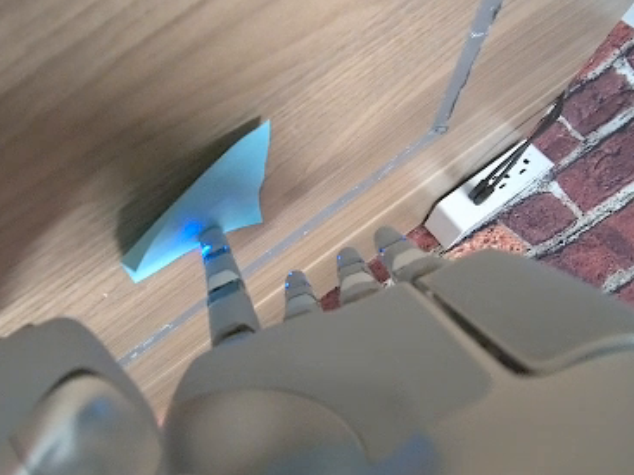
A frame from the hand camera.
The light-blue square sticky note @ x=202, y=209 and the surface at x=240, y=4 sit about 3.4 inches from each other.
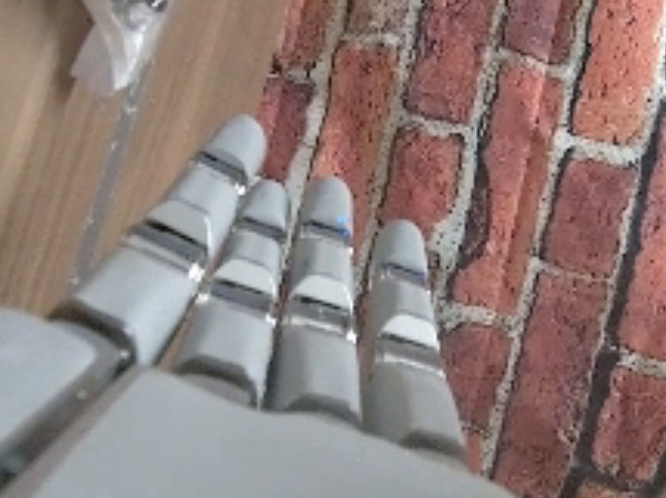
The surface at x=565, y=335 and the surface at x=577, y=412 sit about 2.3 inches from each other.
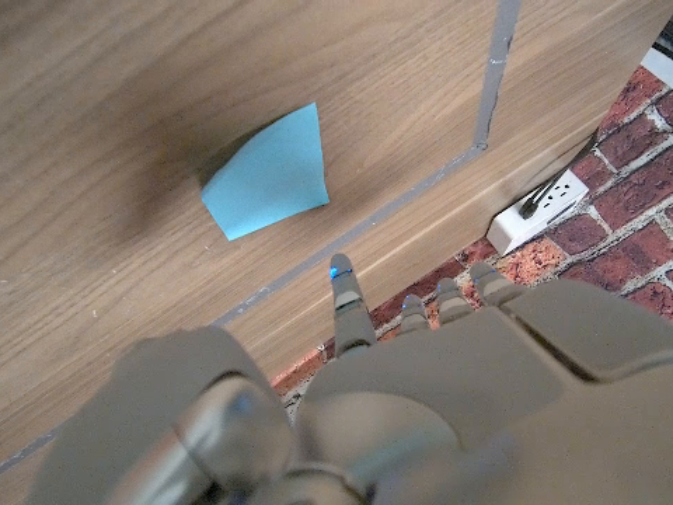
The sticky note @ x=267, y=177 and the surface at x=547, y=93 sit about 11.2 inches from each other.
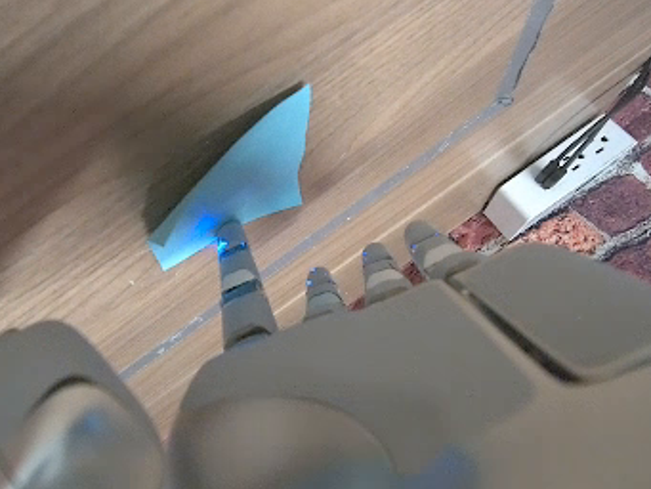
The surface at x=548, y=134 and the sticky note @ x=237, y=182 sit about 16.1 inches from each other.
